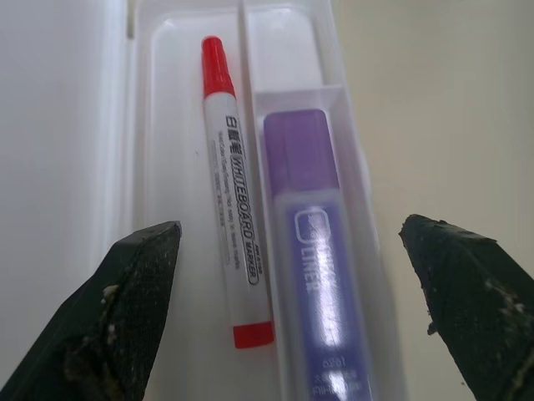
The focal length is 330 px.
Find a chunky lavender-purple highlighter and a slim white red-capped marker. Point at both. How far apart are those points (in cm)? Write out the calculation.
Chunky lavender-purple highlighter: pixel (316, 251), depth ≈ 11.8 cm
Slim white red-capped marker: pixel (231, 226), depth ≈ 13.2 cm
Gap across the image ≈ 3.3 cm
Depth gap = 13.2 − 11.8 = 1.4 cm
Distance = √(gap across the image² + depth gap²) = √(3.3² + 1.4²) = 3.6 cm
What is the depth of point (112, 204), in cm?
14.1
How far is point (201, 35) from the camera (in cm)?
16.9
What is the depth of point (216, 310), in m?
0.130
